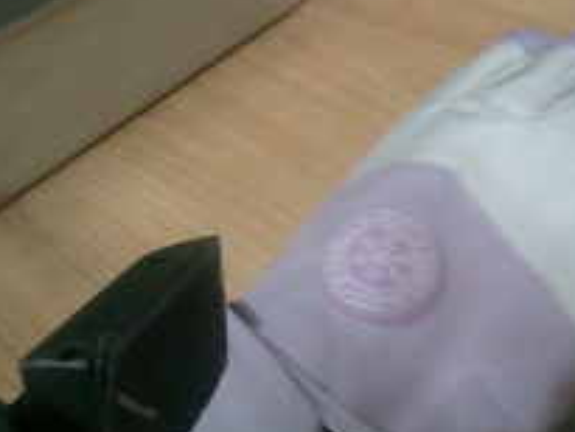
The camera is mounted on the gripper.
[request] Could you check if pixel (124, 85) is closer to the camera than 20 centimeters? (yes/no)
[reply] no
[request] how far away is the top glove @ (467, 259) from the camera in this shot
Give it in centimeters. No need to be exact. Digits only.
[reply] 15
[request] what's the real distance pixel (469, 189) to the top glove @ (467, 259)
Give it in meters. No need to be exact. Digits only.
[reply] 0.02
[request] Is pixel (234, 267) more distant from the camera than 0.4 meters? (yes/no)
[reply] no
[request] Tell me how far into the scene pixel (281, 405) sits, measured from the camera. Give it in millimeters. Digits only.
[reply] 147
